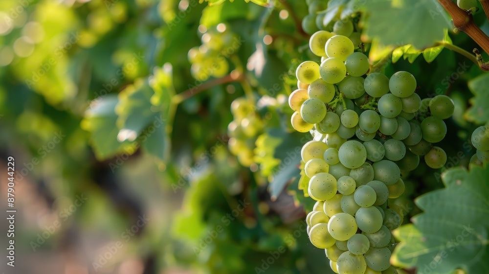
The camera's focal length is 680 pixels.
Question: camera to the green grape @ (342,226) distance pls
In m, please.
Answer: Approximately 0.340 metres.

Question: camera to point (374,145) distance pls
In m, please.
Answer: Approximately 0.350 metres.

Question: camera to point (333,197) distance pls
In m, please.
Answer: Approximately 0.351 metres.

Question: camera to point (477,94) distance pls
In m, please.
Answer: Approximately 0.312 metres.

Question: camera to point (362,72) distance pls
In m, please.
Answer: Approximately 0.354 metres.

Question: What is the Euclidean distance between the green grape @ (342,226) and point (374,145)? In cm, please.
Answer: Just about 4.6 centimetres.

